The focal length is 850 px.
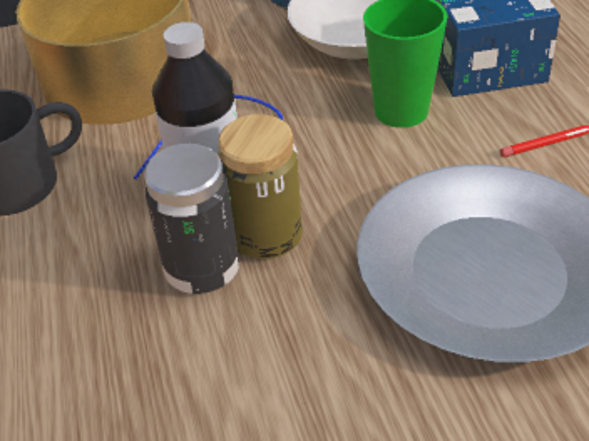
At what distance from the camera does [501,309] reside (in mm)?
640

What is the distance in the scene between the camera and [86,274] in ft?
2.261

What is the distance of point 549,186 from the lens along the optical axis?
0.703 m

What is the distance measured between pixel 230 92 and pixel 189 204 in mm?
116

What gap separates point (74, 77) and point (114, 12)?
16.3 centimetres

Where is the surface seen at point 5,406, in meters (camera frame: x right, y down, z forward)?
(-0.207, 0.134, 0.604)

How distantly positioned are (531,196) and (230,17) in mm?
416

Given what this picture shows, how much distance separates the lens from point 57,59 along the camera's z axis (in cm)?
77.6

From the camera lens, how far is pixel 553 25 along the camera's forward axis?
0.785m

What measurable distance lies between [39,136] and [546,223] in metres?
0.428

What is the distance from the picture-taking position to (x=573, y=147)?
76.5 centimetres

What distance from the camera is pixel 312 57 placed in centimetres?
88.6

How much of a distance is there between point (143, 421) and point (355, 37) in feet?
1.587

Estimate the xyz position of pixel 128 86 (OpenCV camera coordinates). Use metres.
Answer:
(-0.159, -0.128, 0.798)

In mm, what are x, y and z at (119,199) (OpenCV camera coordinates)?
(-156, -18, 750)

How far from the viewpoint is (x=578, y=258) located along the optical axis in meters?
0.666

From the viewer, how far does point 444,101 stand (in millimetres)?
822
